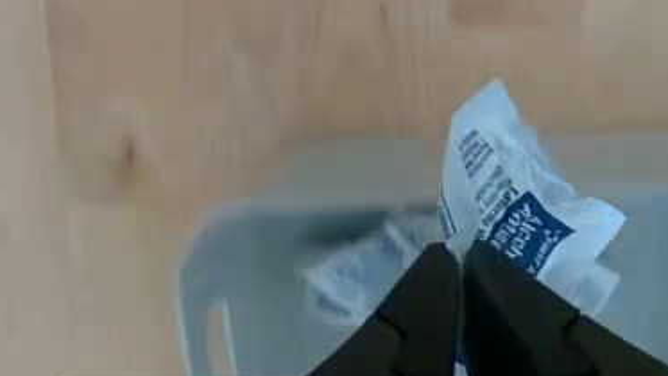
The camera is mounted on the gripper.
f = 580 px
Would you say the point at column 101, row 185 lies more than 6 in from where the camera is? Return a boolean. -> true
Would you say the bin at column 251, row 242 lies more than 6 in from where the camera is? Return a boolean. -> true
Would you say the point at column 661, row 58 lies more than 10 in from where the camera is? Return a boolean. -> false
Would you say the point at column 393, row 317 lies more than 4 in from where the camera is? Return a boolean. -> false
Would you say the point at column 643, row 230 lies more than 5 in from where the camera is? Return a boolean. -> true
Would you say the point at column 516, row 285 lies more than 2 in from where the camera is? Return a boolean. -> true
